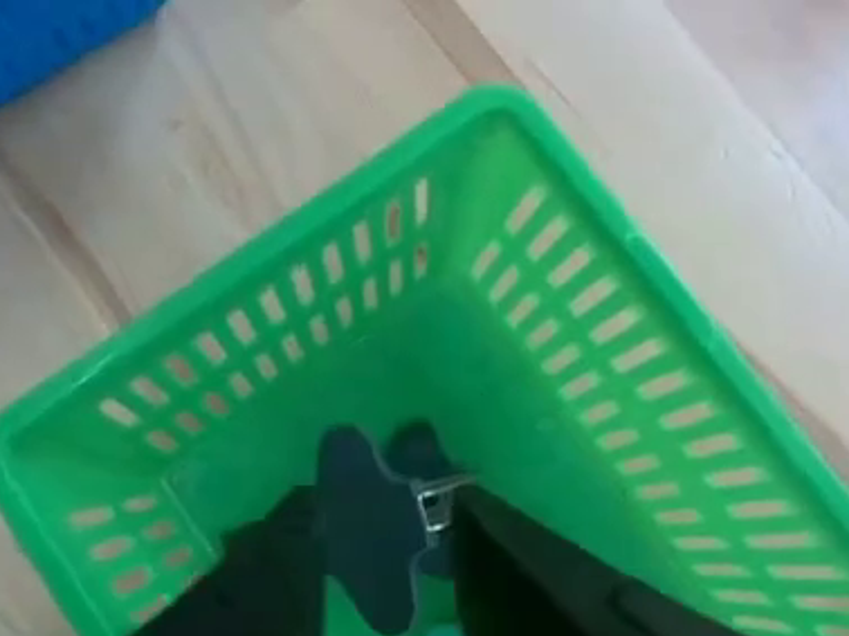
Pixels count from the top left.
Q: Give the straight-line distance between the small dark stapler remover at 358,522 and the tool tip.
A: 0.020 meters.
